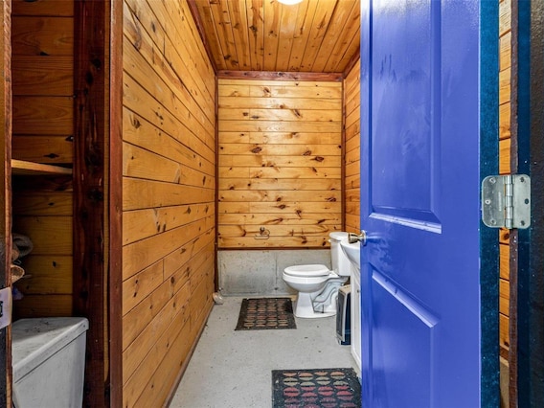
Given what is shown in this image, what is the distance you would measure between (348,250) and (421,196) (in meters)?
1.05

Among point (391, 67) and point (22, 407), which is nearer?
point (22, 407)

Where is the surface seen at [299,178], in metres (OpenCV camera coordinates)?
(0.31, -0.29, 3.50)

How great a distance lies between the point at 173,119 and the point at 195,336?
158 centimetres

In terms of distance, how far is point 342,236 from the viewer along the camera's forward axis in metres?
3.02

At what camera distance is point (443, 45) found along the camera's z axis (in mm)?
667

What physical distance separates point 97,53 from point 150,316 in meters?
1.05

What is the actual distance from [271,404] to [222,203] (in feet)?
7.14

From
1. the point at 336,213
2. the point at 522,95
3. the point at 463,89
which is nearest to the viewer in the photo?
the point at 522,95

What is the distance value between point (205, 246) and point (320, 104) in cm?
203

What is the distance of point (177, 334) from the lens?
5.98 feet

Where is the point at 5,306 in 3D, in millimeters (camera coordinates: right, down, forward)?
(-430, 165, 503)

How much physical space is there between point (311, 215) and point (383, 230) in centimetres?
249

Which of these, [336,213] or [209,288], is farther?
[336,213]

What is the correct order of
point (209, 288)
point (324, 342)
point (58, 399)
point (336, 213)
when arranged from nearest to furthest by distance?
1. point (58, 399)
2. point (324, 342)
3. point (209, 288)
4. point (336, 213)

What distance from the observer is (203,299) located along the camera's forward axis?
2676 mm

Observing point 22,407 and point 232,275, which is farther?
point 232,275

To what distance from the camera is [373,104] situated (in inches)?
44.9

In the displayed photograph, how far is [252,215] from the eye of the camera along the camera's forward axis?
349 cm

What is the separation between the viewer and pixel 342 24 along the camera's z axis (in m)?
2.51

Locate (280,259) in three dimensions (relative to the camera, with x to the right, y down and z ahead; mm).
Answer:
(95, 625, 3477)

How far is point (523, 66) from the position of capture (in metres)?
0.48

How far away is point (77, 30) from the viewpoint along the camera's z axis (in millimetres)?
1004
